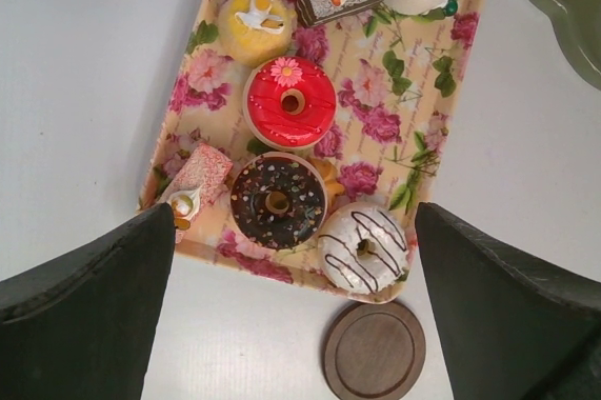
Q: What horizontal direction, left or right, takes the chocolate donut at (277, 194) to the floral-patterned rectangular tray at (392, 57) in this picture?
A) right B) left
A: A
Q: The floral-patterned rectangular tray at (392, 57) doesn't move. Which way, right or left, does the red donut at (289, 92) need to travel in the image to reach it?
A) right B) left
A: A
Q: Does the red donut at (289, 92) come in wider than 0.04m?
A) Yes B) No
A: A
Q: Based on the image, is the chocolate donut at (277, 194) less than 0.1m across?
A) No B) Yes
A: B
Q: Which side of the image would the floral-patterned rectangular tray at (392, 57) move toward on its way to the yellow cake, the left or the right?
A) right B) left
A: B
